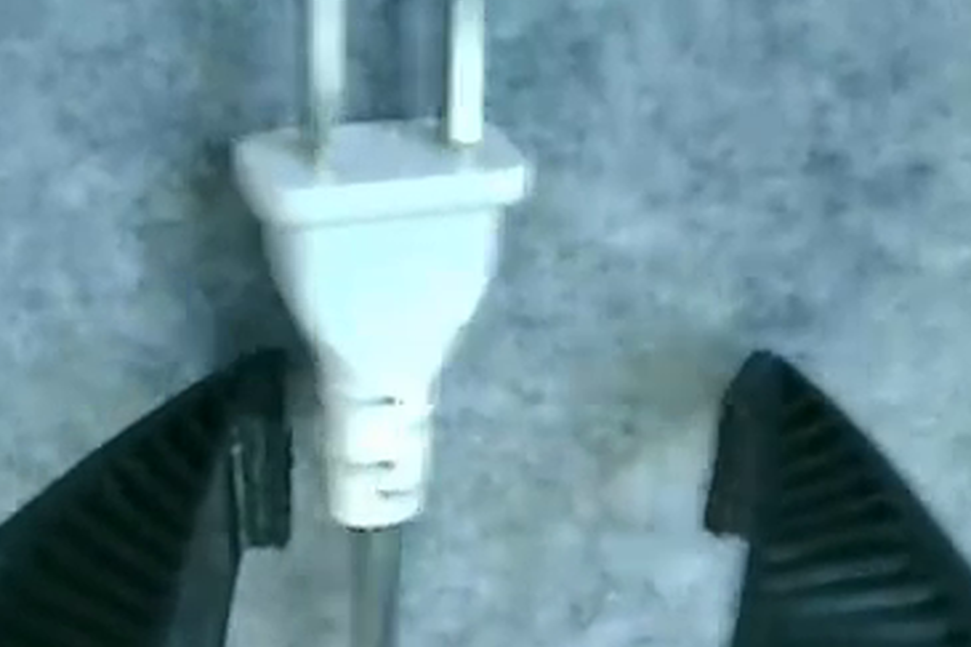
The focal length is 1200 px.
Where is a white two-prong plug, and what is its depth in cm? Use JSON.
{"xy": [384, 214], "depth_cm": 11.2}
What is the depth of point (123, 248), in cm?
11.9
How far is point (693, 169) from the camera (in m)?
0.120
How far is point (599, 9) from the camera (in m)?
0.114
